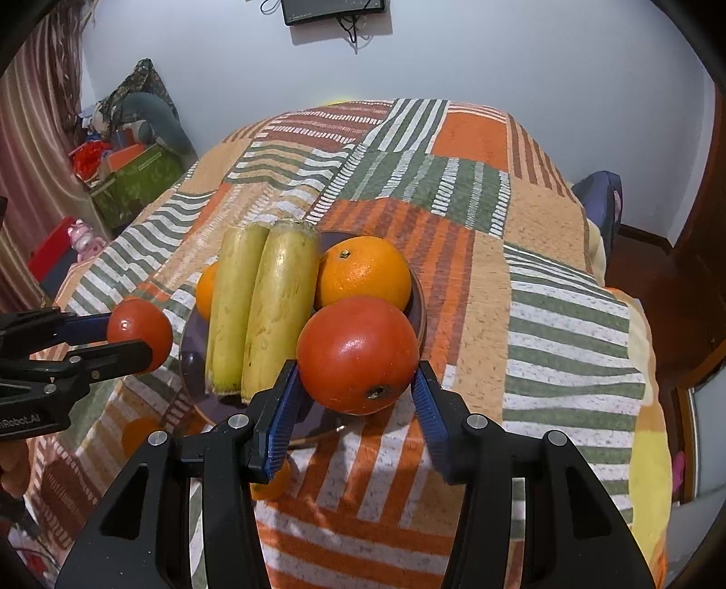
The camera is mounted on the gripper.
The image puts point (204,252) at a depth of 10.3 inches.
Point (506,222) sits 9.7 inches from the camera.
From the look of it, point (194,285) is 8.4 inches from the camera.
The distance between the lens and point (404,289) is 6.1 inches.
